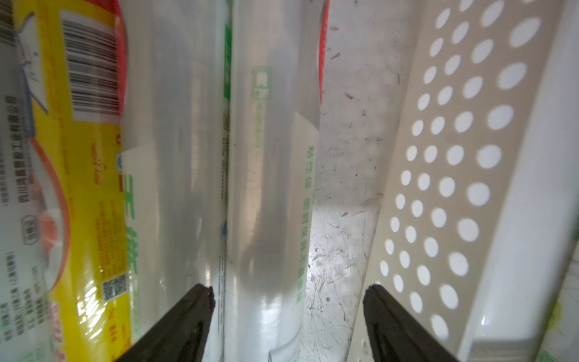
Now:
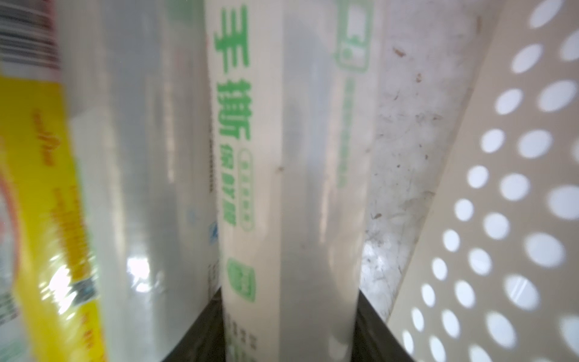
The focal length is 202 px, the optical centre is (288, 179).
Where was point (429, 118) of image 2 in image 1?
[374, 140]
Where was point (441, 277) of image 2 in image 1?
[390, 251]
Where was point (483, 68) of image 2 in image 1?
[403, 107]
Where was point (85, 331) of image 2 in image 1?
[110, 326]
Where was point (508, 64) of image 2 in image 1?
[416, 104]
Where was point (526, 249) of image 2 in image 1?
[429, 219]
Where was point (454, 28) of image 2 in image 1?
[383, 80]
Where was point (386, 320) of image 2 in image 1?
[359, 300]
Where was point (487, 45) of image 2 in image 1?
[405, 91]
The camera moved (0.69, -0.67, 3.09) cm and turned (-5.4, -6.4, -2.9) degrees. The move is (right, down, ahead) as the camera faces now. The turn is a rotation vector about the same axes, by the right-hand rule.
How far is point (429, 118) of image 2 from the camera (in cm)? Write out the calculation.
In image 1: (374, 140)
Lens distortion: small
With the camera's turn undone = (374, 140) rotated by (5.4, 6.4, 2.9) degrees = (407, 122)
Shift in x = 407 - 429 = -22 px
Pixels from centre = 407 - 288 = 119 px
Depth = (focal length * move right - pixels from centre * move ahead) / shift = (202 * 0.69 - 119 * 3.09) / (-22) = (139.38 - 367.71) / (-22) = -228.33 / (-22) = 10.4 cm
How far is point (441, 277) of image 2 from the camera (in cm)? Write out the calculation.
In image 1: (390, 251)
Lens distortion: small, but non-square pixels can throw off triangulation
Depth by eye ~ 8.7 cm
